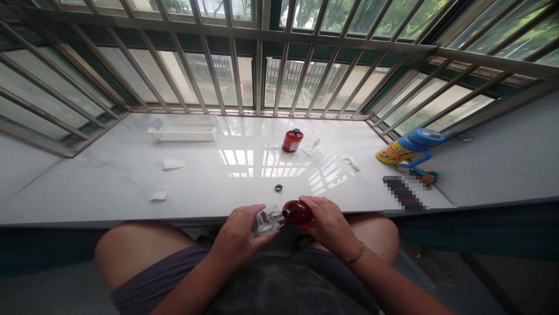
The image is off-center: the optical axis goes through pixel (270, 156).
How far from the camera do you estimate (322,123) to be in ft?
2.725

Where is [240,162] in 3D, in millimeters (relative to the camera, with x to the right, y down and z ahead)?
(-308, 86, 1385)

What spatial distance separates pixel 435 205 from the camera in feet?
1.761

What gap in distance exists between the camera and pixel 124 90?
2.233ft

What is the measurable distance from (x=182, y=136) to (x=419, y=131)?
0.923 meters

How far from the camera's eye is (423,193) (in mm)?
558

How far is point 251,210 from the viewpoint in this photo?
0.298 metres

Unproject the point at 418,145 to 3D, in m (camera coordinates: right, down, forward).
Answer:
(0.543, -0.049, 0.493)

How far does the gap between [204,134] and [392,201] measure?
2.811 ft

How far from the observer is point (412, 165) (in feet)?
1.794

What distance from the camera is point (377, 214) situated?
1.729ft

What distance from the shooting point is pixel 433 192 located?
0.551m

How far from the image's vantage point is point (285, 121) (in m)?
0.799

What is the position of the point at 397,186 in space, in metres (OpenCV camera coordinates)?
(0.515, 0.166, 0.547)
